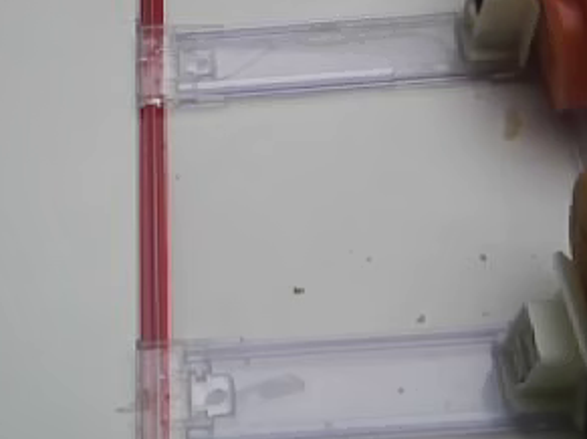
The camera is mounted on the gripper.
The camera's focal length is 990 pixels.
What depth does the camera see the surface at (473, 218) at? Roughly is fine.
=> It's 0.36m away.
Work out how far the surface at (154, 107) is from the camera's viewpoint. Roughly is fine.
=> Estimated at 0.38m.
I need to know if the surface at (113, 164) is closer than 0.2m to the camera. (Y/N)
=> N.
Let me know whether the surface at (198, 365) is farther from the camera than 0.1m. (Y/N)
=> Y.
